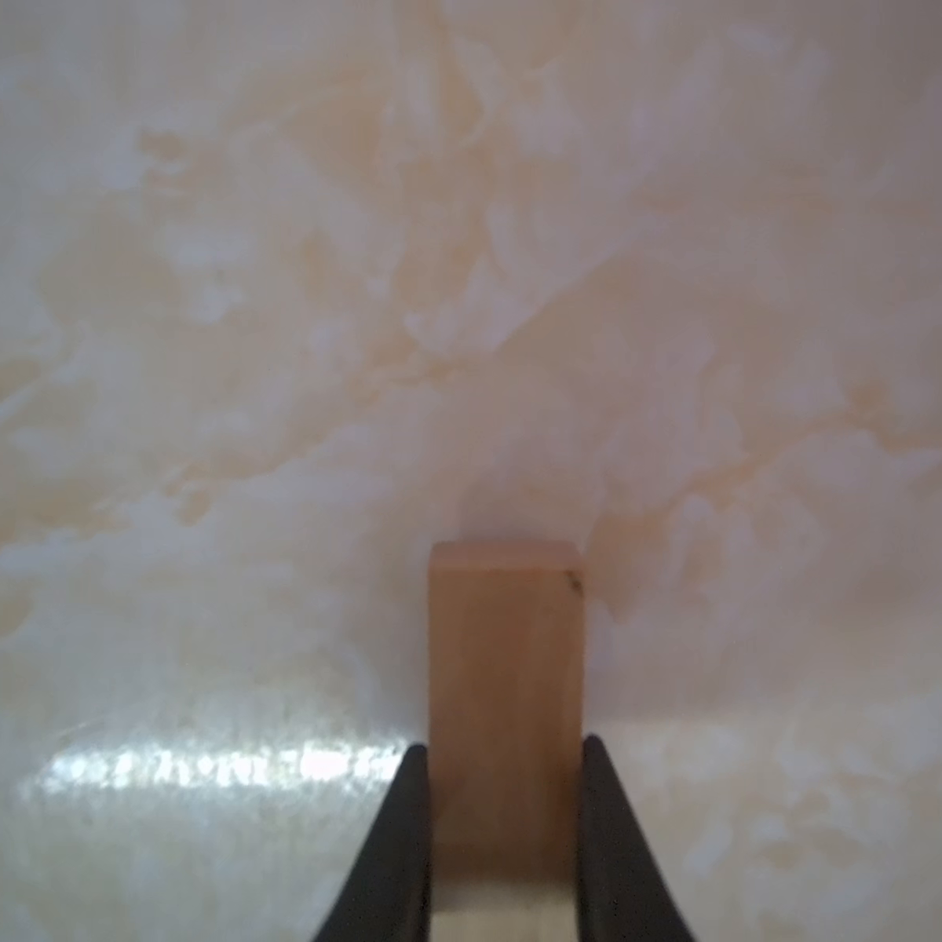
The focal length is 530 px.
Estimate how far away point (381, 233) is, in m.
0.087
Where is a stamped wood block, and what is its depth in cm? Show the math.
Position in the image: (505, 586)
Endpoints: (429, 712), (581, 712)
Size in the image = 581 − 429 = 152 px
Real size ≈ 2.3 cm
Distance from the camera = focal length × real size ÷ size in the image = 530 × 2.3 ÷ 152 = 8.0 cm
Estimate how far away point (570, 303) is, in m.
0.091
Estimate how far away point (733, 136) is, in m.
0.088
